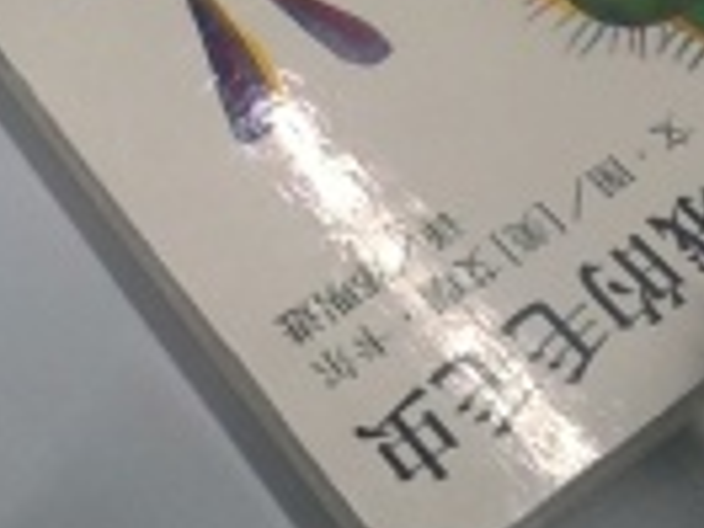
the spot at pixel (x=50, y=424) depth (from camera) (metres) = 0.113
the spot at pixel (x=50, y=424) → the spot at pixel (x=45, y=296) length (metres) = 0.015
depth at the spot at pixel (x=370, y=381) (metres) = 0.109
the spot at pixel (x=157, y=274) depth (metres) = 0.118
measured depth of the spot at pixel (x=642, y=194) (metres) = 0.118
distance between the spot at pixel (x=237, y=146) and the spot at pixel (x=642, y=194) (metres) = 0.041
the spot at pixel (x=157, y=274) distance from the spot at pixel (x=370, y=381) (metres) = 0.026
